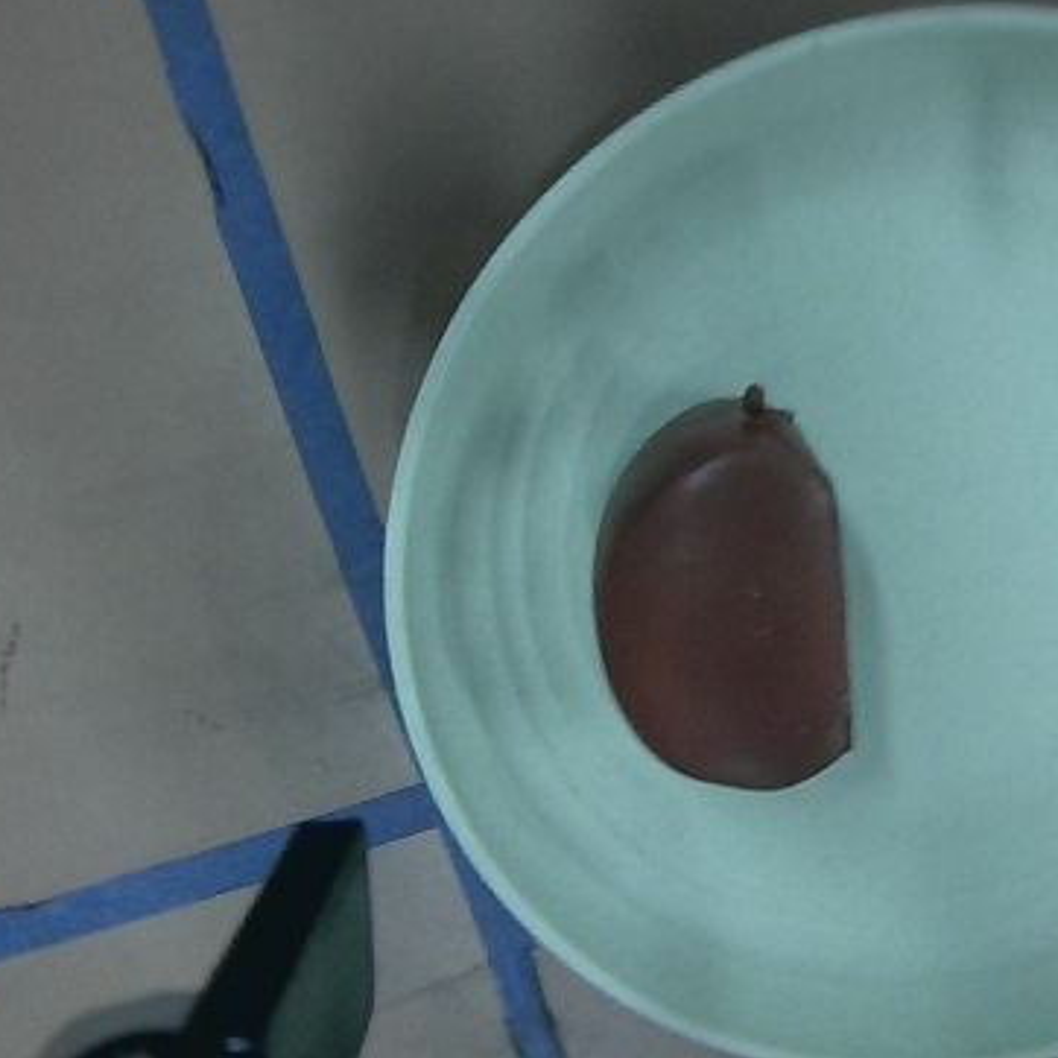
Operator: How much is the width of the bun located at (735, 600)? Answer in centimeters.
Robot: 4.1 cm
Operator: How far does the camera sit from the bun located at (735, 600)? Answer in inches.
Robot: 8.4 in
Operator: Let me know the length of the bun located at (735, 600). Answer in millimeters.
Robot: 64 mm
